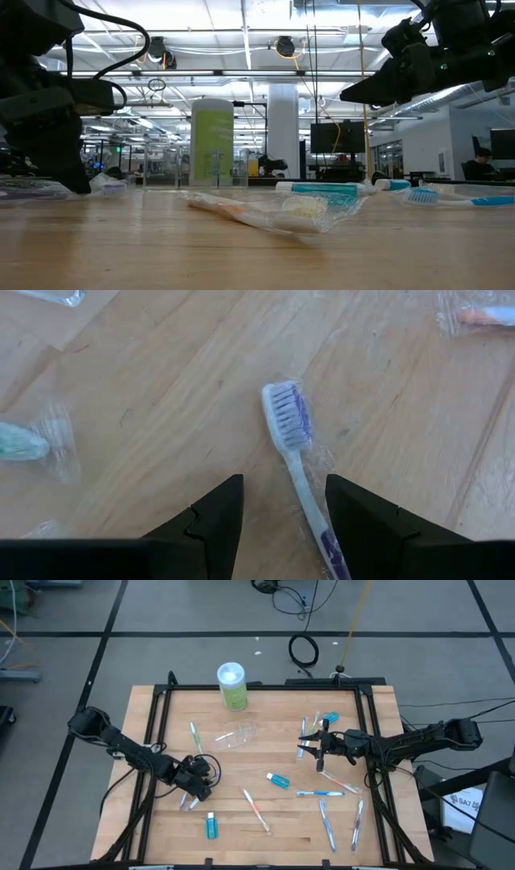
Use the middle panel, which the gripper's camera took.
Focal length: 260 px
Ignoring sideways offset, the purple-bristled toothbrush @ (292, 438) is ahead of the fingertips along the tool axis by 0.01 m.
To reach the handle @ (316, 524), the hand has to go right.
